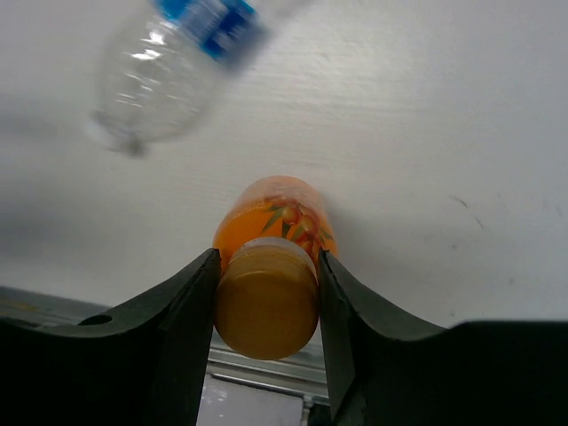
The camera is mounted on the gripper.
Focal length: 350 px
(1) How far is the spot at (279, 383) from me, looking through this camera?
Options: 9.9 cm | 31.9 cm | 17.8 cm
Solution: 31.9 cm
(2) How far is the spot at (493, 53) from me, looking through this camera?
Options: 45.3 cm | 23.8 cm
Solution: 23.8 cm
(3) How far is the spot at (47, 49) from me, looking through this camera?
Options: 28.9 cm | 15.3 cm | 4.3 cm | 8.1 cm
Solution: 28.9 cm
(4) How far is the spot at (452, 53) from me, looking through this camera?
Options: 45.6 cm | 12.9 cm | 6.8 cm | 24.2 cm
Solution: 24.2 cm
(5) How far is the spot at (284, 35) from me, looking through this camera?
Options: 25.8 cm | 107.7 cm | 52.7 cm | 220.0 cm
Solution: 25.8 cm
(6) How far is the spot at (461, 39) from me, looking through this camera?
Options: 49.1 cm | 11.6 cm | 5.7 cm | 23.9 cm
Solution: 23.9 cm
